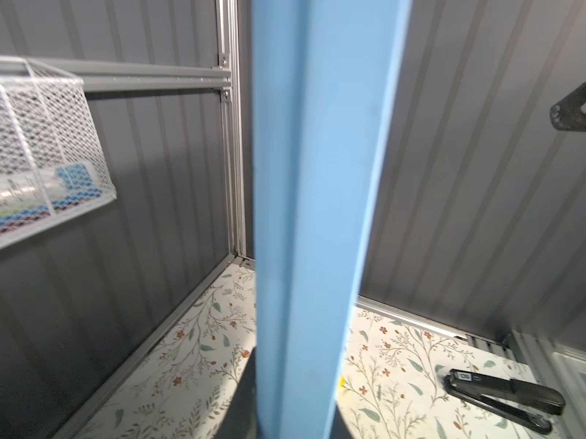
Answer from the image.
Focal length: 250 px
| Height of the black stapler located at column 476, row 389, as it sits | 3 inches |
